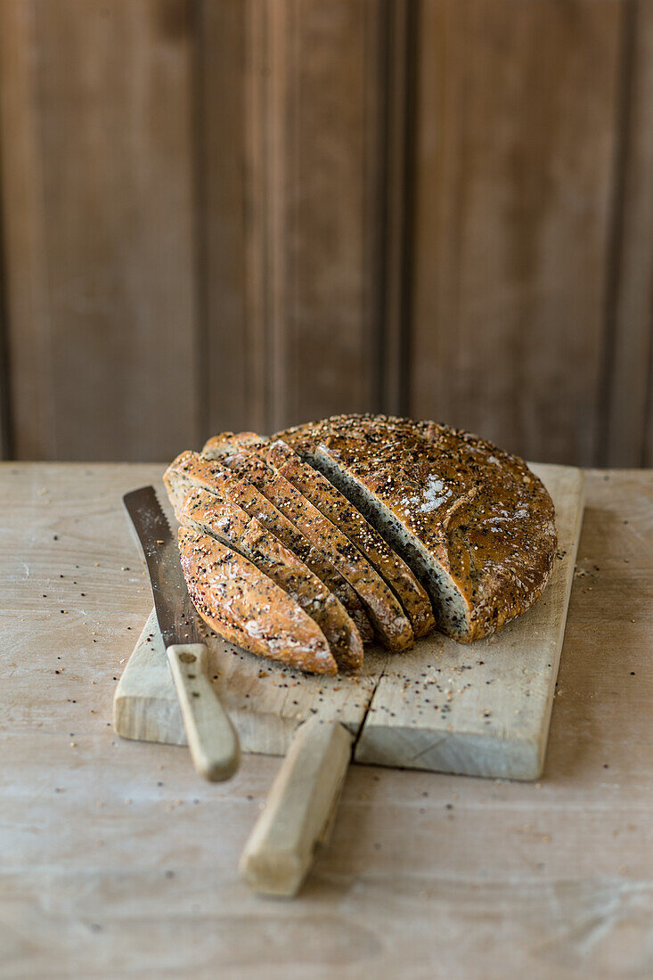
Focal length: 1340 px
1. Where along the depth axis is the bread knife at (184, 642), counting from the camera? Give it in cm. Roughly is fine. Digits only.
90
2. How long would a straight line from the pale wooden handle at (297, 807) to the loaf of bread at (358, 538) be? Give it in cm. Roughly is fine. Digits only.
24
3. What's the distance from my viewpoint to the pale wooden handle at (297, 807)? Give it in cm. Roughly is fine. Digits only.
74
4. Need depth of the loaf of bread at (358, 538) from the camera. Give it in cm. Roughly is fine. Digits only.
93
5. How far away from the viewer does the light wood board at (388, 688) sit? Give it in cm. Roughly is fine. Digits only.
86
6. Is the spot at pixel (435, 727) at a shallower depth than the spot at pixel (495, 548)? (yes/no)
Yes
